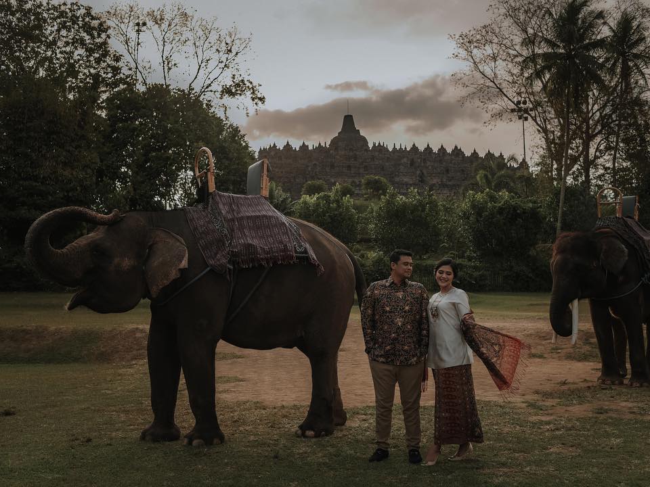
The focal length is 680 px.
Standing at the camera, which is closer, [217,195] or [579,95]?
[217,195]

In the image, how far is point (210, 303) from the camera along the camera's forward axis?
6.42 meters

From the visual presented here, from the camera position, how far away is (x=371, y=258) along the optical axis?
118 feet

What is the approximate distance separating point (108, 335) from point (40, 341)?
1.39 m

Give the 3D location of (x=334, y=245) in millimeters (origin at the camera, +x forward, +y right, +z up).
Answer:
(7593, 111, -19)

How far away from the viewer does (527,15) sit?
3422 centimetres

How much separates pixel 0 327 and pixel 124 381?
594 cm

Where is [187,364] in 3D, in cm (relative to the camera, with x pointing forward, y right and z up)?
(638, -129, -114)

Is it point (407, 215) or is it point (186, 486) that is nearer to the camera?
point (186, 486)

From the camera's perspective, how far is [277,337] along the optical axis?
22.9 feet

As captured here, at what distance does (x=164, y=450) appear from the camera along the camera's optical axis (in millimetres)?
6382

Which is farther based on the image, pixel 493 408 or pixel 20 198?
pixel 20 198

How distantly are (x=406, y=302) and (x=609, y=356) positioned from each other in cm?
561

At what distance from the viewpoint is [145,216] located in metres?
6.79

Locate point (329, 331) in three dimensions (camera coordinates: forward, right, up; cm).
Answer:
(707, 5, -92)

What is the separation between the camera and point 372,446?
255 inches

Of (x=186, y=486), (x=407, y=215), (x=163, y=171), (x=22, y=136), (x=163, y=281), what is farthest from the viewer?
(x=407, y=215)

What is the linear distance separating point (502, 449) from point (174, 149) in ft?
82.3

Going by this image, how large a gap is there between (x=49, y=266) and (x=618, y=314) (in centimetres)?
800

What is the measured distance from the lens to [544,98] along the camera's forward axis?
1391 inches

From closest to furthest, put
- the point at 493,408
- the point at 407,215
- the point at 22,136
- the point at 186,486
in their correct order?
the point at 186,486, the point at 493,408, the point at 22,136, the point at 407,215

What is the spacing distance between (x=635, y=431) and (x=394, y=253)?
11.2ft

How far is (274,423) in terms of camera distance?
25.0 feet
